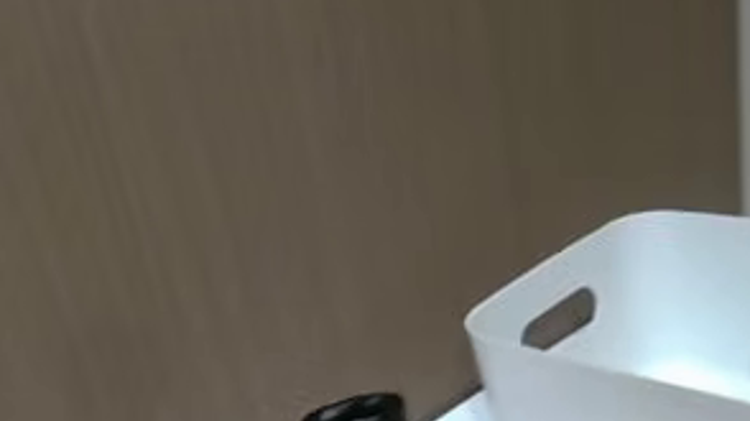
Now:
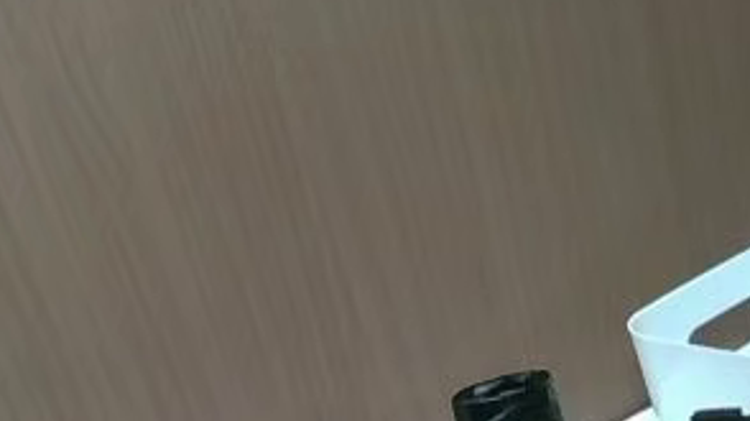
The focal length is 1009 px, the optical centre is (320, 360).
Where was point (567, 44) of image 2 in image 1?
[405, 18]
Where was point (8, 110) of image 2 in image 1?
out of view
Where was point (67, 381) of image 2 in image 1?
out of view
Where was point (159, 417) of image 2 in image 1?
out of view
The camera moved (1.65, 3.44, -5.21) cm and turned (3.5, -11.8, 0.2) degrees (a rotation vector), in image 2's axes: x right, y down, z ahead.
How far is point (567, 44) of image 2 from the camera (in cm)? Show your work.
In image 1: (405, 18)
Lens distortion: small
Without the rotation = (405, 18) rotated by (-3.5, 11.8, -0.2) degrees = (616, 73)
Disparity in x = 616 - 567 = 49 px
Pixels from centre = 616 - 320 = 296 px
Depth = (focal length * move right - pixels from centre * move ahead) / disparity = (1009 * 1.65 - 296 * (-5.21)) / 49 = (1664.85 - (-1542.16)) / 49 = 3207.01 / 49 = 65.4 cm
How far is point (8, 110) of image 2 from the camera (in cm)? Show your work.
In image 1: out of view, so can't triangulate
Estimated depth ≈ 50.8 cm
